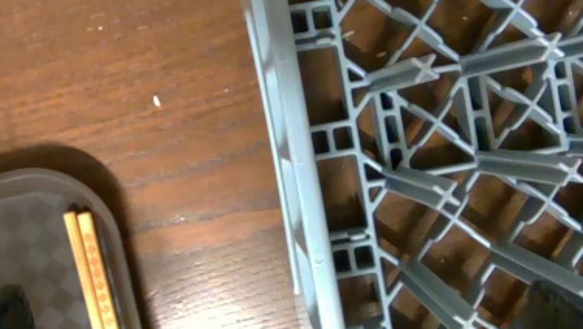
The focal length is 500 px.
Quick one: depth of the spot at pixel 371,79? About 27.2 cm from the camera.
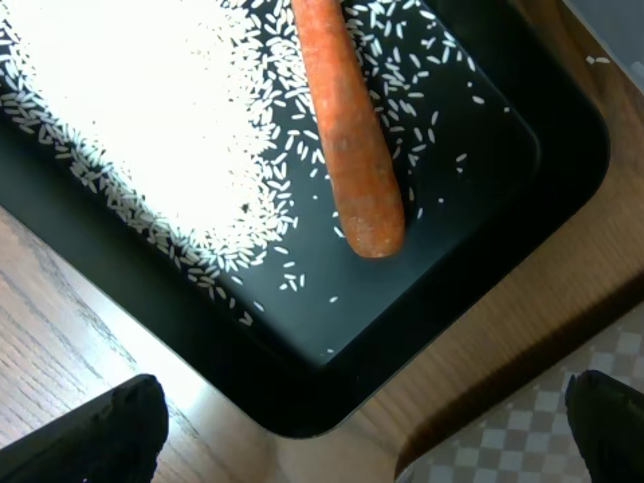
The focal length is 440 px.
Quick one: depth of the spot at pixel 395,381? About 22.7 cm from the camera.
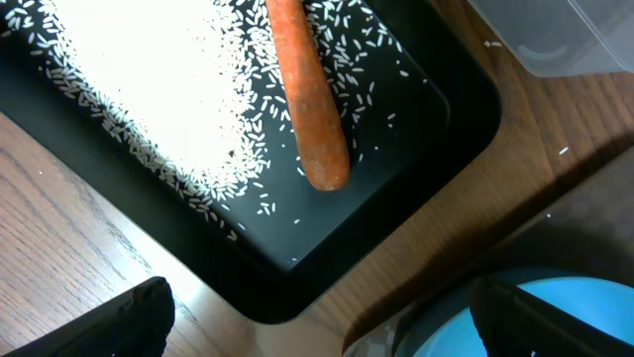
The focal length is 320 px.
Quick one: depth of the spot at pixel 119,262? About 21.8 cm from the camera.
